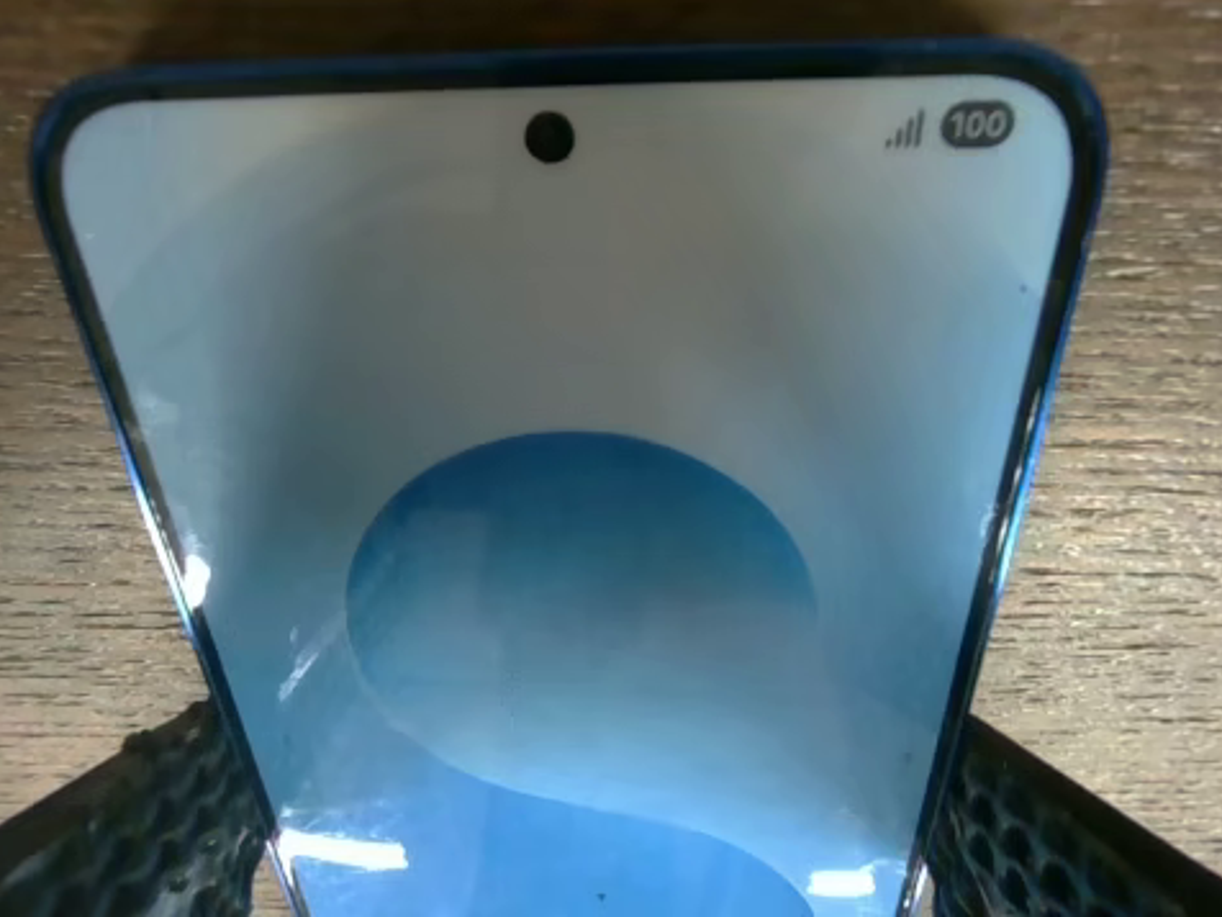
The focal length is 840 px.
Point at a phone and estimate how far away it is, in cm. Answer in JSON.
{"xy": [576, 327], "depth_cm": 6.3}
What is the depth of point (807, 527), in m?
0.071
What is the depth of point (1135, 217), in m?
0.069
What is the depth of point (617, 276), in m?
0.061
